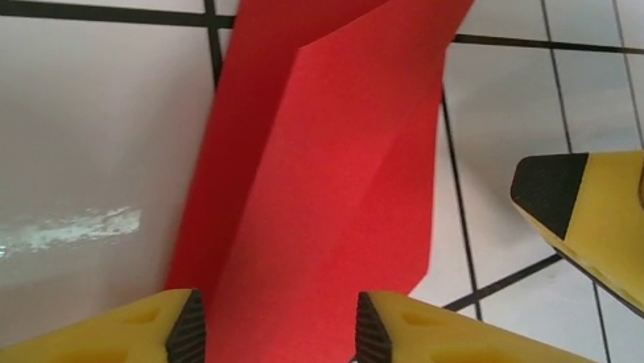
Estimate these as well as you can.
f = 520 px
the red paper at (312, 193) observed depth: 5.4 inches
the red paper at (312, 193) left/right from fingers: Right: 0.3 inches
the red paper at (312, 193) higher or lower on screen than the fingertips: Higher
